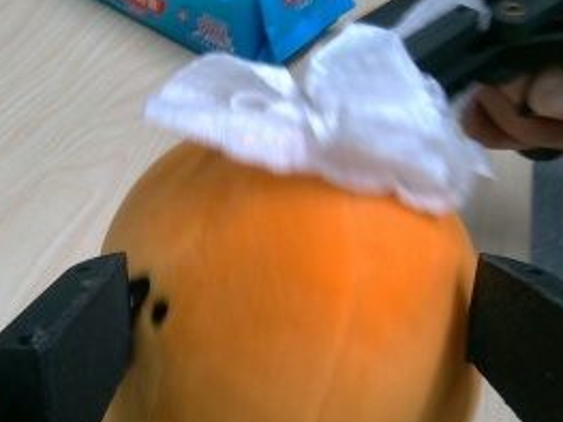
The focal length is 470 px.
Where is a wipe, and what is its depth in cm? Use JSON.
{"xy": [320, 110], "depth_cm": 10.2}
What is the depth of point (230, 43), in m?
0.292
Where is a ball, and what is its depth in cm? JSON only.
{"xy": [287, 345], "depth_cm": 9.5}
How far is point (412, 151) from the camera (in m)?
0.100
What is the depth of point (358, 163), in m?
0.101
